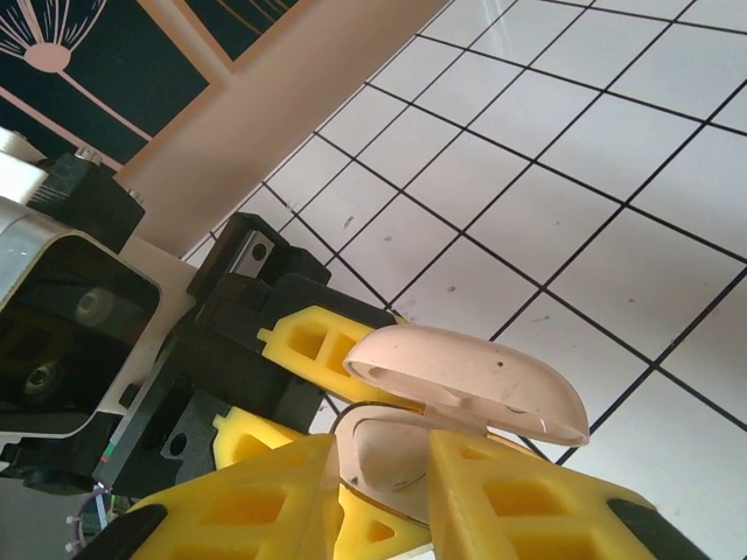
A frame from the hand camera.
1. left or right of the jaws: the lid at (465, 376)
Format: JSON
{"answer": "right"}
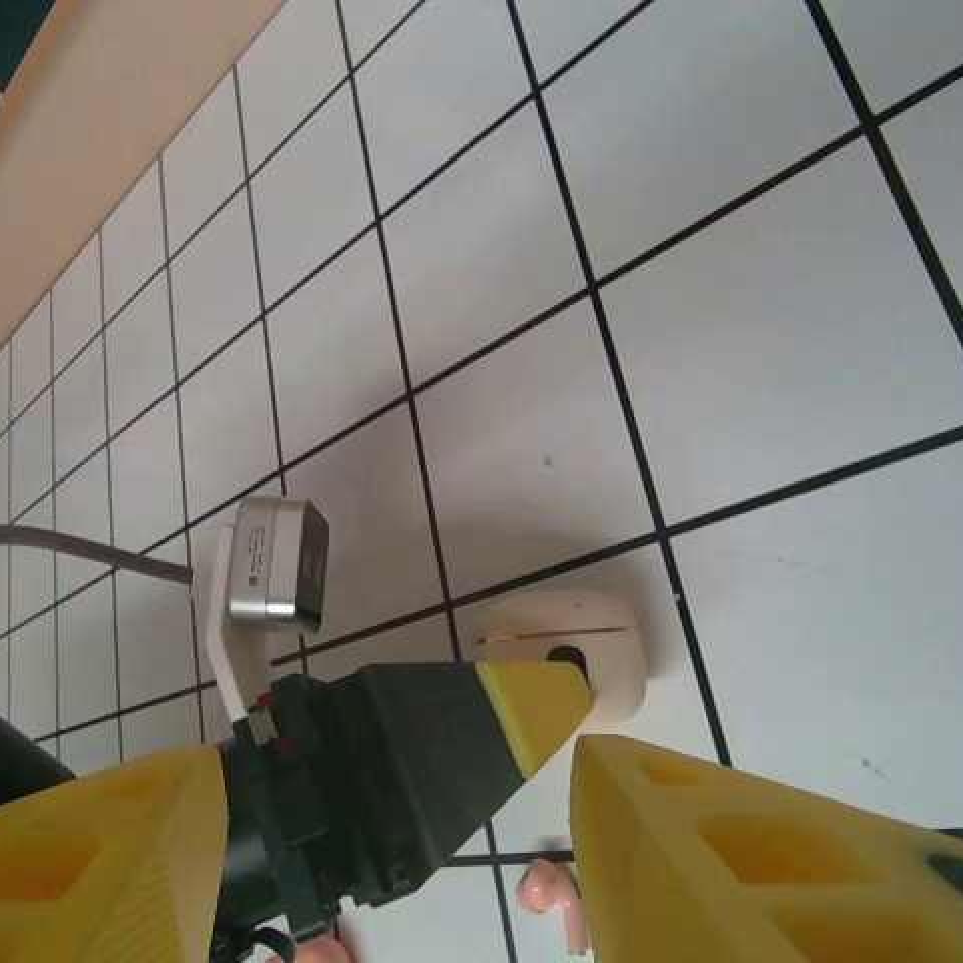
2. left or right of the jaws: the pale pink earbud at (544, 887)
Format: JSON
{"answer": "right"}
